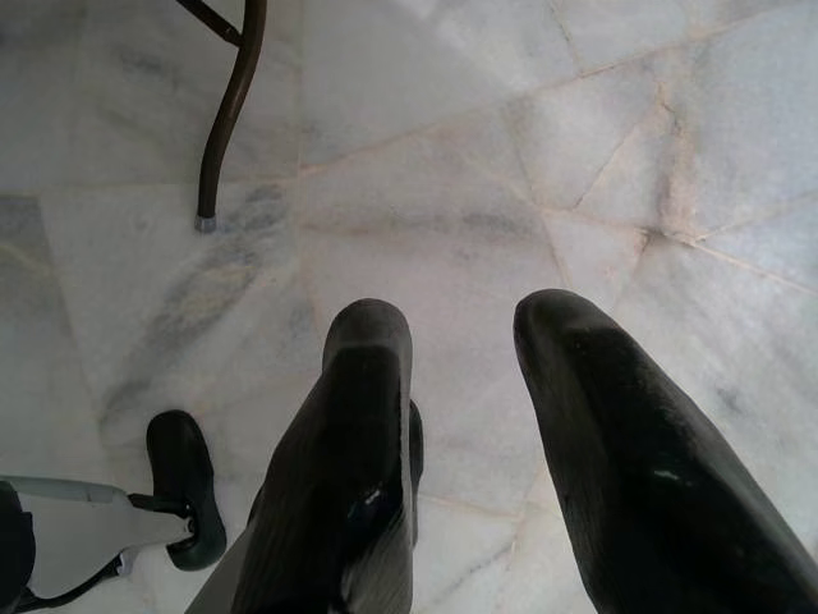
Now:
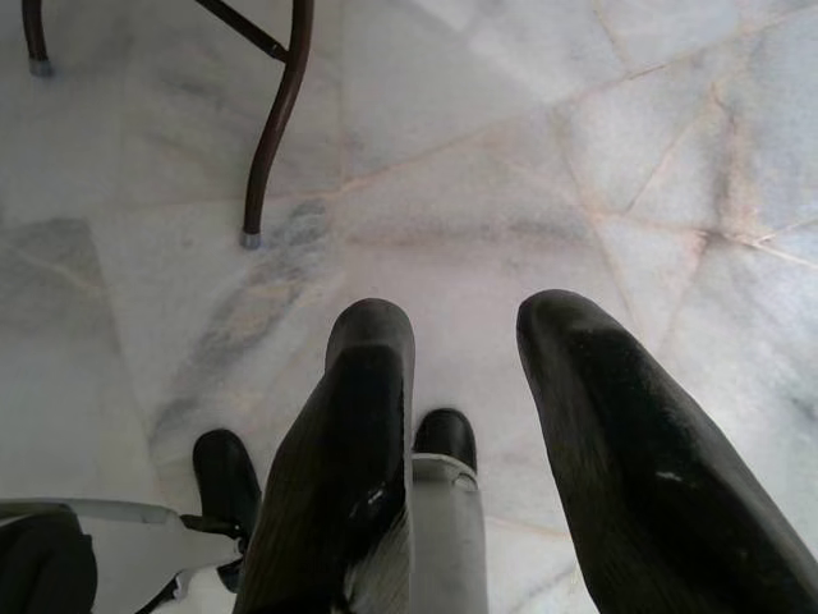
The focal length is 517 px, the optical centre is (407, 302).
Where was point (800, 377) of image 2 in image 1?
[726, 370]
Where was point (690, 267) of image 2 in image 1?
[631, 263]
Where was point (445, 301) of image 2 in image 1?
[397, 289]
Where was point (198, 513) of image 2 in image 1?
[149, 493]
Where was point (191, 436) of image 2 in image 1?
[143, 417]
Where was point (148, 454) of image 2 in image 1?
[99, 435]
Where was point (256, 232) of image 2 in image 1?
[210, 215]
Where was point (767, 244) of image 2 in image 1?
[703, 244]
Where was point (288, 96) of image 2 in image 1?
[242, 81]
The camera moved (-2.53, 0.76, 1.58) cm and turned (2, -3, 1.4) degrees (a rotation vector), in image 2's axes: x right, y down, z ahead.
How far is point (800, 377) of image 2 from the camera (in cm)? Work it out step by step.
Same point in image 1: (726, 370)
Lens distortion: small
Corrected for the turn = (726, 370) rotated by (-2, 3, -1.4) degrees = (768, 383)
Shift in x = 768 - 800 = -32 px
Pixels from centre = 768 - 407 = 361 px
Depth = (focal length · move right - pixels from centre · move ahead) / shift = (517 · (-2.53) - 361 · 1.58) / (-32) = (-1308.01 - 570.38) / (-32) = -1878.39 / (-32) = 58.7 cm
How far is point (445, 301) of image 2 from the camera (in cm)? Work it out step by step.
Same point in image 1: (397, 289)
Lens distortion: small
Corrected for the turn = (397, 289) rotated by (-2, 3, -1.4) degrees = (424, 307)
Shift in x = 424 - 445 = -21 px
Pixels from centre = 424 - 407 = 17 px
Depth = (focal length · move right - pixels from centre · move ahead) / shift = (517 · (-2.53) - 17 · 1.58) / (-21) = (-1308.01 - 26.86) / (-21) = -1334.87 / (-21) = 63.6 cm
